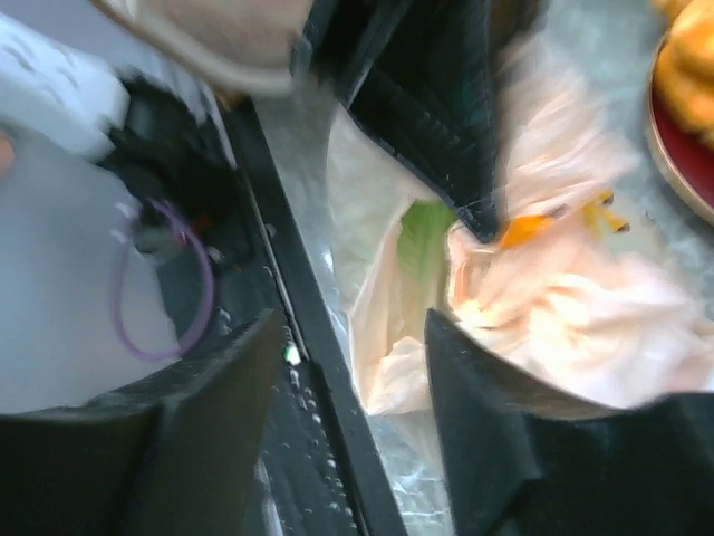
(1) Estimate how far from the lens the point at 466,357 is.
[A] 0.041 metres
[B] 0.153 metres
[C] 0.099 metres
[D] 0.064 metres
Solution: [C]
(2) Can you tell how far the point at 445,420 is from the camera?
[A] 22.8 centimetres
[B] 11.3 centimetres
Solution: [B]
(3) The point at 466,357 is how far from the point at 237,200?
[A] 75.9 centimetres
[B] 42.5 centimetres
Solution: [B]
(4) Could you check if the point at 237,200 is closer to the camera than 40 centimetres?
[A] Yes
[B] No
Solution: [B]
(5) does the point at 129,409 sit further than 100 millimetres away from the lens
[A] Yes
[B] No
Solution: [B]
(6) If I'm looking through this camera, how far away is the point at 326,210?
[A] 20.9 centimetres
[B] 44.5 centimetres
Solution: [B]
